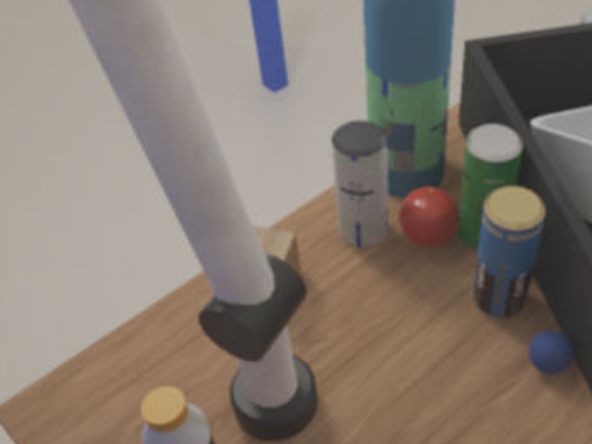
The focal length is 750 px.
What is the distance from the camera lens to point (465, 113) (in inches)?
34.83

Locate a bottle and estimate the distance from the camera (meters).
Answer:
(409, 49), 0.702 meters

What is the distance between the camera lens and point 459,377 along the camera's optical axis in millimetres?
672

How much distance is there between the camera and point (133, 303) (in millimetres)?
1916

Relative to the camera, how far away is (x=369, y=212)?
753 millimetres

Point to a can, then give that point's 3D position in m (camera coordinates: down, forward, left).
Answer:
[485, 175], at (-0.044, 0.695, -0.179)
